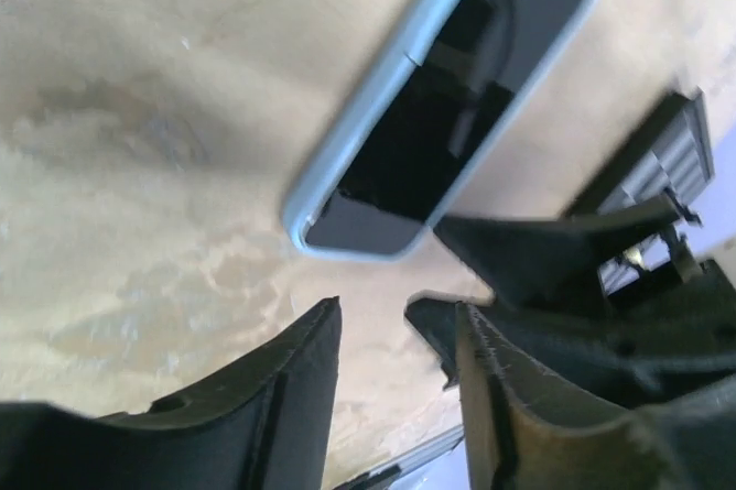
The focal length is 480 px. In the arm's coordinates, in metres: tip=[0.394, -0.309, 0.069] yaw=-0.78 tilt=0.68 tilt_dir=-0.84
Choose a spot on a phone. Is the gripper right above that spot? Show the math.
Phone: pixel (498, 11)
Where the gripper would land: (314, 213)
Error right in the image ≈ 0.082 m
Error up in the image ≈ 0.052 m
Image right, in the arm's axes = (cos(yaw), sin(yaw)) = (cos(-0.78), sin(-0.78)) = (0.711, -0.703)
Image up, in the arm's axes = (-sin(yaw), cos(yaw)) = (0.703, 0.711)
Move = error right × image right + error up × image up = 0.082 × (0.711, -0.703) + 0.052 × (0.703, 0.711) = (0.095, -0.021) m
New position = tip + move = (0.394, -0.309) + (0.095, -0.021) = (0.489, -0.330) m
Distance to move = √(0.095² + (-0.021)²) = 0.097 m
Lined up (within 0.02 m)? 0.097 ≥ 0.02, so no
